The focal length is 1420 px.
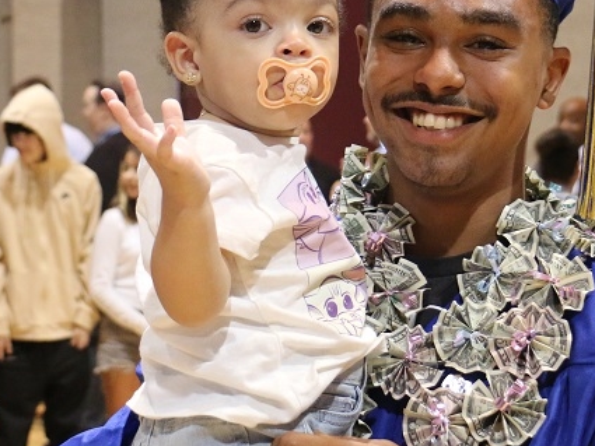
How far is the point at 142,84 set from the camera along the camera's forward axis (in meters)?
9.77

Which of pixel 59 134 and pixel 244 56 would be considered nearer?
pixel 244 56

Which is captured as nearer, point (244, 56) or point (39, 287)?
point (244, 56)

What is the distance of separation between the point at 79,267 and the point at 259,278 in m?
4.59

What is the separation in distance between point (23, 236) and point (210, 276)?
4635 mm

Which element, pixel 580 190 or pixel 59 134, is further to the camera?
pixel 59 134

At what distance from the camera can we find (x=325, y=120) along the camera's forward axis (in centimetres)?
932

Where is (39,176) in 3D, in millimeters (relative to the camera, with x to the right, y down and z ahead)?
(-1096, -196, 6053)

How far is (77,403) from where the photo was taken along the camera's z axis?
6133 millimetres

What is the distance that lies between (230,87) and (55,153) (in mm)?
4550

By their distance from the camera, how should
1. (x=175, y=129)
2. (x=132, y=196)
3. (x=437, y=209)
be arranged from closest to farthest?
(x=175, y=129)
(x=437, y=209)
(x=132, y=196)

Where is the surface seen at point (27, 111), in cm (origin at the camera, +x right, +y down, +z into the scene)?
(-113, -47, 596)

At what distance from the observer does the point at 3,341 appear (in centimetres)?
584

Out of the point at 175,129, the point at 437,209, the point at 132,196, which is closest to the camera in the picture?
the point at 175,129

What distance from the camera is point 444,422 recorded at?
1527mm

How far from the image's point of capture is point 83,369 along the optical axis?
6086mm

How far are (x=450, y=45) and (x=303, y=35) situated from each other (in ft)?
0.58

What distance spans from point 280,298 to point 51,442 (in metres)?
4.84

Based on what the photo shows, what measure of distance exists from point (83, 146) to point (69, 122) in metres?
1.61

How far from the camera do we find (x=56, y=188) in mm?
6079

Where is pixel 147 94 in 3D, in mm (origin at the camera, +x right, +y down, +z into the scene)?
(-999, -859, 9479)

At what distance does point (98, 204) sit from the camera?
6.19 metres

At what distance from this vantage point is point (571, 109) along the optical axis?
7421 mm
